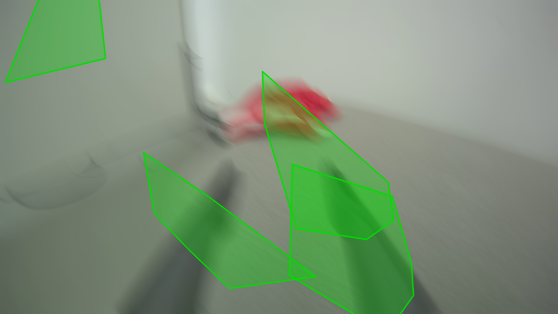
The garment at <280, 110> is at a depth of 38.2 cm.
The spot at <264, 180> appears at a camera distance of 28.6 cm.
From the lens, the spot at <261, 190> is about 27.4 cm away.
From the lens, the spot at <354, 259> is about 7.0 cm away.
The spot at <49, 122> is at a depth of 54.2 cm.
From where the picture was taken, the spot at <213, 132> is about 93.6 cm away.
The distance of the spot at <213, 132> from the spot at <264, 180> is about 72.5 cm.
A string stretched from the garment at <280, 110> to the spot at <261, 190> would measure 17.3 cm.
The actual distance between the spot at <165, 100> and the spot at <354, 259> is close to 92.4 cm.
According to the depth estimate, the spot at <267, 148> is 34.2 cm from the camera.
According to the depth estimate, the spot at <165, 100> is 80.9 cm from the camera.
